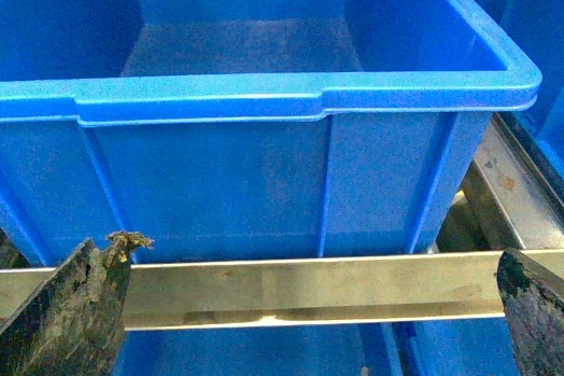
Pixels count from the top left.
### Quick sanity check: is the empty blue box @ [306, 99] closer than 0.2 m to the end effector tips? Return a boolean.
True

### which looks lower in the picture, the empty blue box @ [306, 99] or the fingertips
The fingertips

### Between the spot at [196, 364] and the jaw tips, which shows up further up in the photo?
The jaw tips

